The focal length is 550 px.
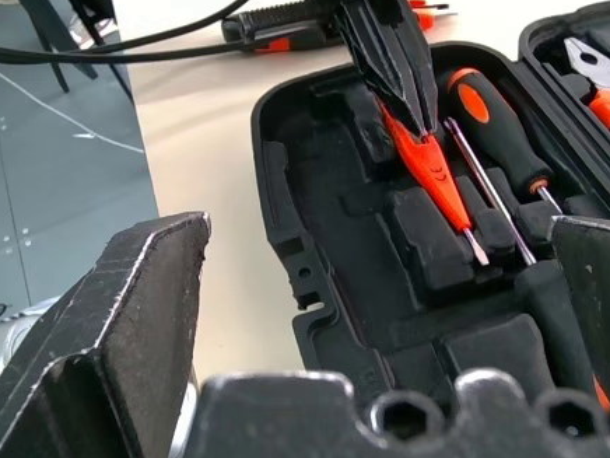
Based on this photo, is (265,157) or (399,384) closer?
(399,384)

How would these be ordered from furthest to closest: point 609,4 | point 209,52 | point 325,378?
point 209,52, point 609,4, point 325,378

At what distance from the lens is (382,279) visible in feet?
0.772

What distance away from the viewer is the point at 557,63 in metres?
0.290

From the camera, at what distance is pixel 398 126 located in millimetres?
260

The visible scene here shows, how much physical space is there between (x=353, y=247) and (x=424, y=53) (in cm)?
9.6

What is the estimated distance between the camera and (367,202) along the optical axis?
0.858 ft

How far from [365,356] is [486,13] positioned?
0.265 m

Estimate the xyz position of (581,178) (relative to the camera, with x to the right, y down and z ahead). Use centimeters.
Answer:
(12.0, -2.2, 23.4)

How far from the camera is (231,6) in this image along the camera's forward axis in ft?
1.254

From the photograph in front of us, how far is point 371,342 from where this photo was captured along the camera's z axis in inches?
8.53

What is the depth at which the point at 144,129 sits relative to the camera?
326 mm

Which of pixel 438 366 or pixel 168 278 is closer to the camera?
pixel 168 278

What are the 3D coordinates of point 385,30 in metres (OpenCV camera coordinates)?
(0.037, -0.090, 0.248)

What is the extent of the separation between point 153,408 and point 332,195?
201 mm

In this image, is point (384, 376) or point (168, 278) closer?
point (168, 278)

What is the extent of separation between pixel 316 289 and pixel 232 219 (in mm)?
78

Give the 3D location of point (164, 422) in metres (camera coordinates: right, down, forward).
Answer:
(-0.019, 0.026, 0.077)

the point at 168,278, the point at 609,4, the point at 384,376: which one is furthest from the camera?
the point at 609,4

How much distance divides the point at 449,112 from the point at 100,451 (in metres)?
0.250

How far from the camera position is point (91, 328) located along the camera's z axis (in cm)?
6.3

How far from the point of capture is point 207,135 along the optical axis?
12.41 inches

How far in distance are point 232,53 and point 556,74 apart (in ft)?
0.654
